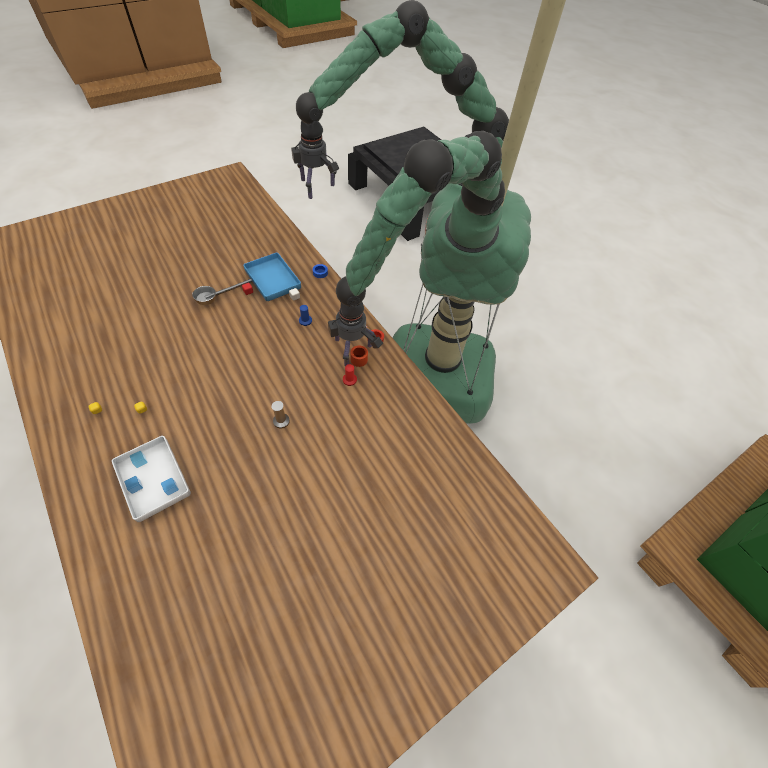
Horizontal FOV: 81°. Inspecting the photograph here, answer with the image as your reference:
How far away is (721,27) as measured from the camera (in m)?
5.615

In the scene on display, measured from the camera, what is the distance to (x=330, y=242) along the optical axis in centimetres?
284.1

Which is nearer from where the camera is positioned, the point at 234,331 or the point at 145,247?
the point at 234,331

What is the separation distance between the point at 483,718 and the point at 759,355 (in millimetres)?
2420

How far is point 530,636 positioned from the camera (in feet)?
3.142

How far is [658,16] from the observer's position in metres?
5.711

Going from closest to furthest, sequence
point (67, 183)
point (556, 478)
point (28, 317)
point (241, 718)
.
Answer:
point (241, 718) < point (28, 317) < point (556, 478) < point (67, 183)

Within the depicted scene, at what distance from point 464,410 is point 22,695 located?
1892mm

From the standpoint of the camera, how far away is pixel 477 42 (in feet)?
15.954

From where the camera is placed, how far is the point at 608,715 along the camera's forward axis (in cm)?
153.0

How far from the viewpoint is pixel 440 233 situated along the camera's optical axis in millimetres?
1380

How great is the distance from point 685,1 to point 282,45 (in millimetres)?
5757

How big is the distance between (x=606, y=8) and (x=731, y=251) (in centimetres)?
484.3

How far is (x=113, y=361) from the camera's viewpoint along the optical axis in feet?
4.244

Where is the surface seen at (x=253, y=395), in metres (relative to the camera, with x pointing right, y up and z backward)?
(-0.369, -0.032, -1.257)

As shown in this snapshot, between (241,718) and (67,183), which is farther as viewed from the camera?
(67,183)

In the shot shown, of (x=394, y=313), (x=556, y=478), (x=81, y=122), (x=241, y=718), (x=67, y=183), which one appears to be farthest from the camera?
(x=81, y=122)

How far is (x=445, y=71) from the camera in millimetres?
1263

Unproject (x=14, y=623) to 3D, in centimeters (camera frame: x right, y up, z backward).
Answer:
(-131.1, -85.0, -157.9)

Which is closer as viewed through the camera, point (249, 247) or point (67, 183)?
point (249, 247)

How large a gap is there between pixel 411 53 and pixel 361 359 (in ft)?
15.408

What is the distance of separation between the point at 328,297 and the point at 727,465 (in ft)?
6.649

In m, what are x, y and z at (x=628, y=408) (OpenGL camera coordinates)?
(1.238, -0.124, -2.254)
